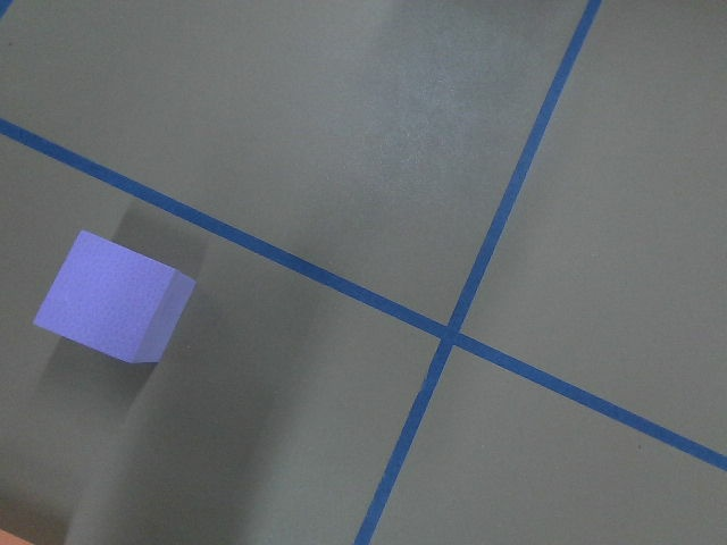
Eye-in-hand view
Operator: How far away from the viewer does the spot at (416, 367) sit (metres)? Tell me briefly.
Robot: The spot at (416, 367) appears at a camera distance of 0.380 metres.
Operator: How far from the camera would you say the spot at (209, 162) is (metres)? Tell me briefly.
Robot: The camera is separated from the spot at (209, 162) by 0.384 metres.
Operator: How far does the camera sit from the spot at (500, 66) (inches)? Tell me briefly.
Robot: The camera sees the spot at (500, 66) at a depth of 16.5 inches.
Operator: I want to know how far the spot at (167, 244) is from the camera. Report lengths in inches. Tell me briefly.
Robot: Along the camera's viewing axis, the spot at (167, 244) is 14.7 inches out.
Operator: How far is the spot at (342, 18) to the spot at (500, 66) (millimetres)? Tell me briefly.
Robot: The estimated distance from the spot at (500, 66) to the spot at (342, 18) is 131 millimetres.
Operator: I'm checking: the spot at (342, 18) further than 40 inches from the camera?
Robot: no
